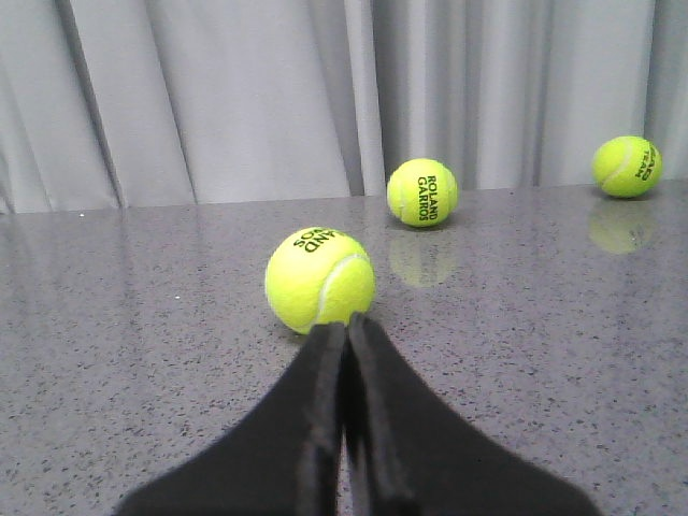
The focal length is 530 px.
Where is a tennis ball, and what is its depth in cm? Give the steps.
Position in the image: (318, 273)
Edge pixels: (265, 290), (371, 265)
Apparent size = sqrt((371 - 265)^2 + (290 - 265)^2) = 109 px
True size ≈ 6.6 cm
Depth = focal length * true size / apparent size = 530 * 6.6 / 109 = 32.1 cm
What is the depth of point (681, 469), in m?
0.21
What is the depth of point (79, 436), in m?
0.26
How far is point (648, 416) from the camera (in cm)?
24.3
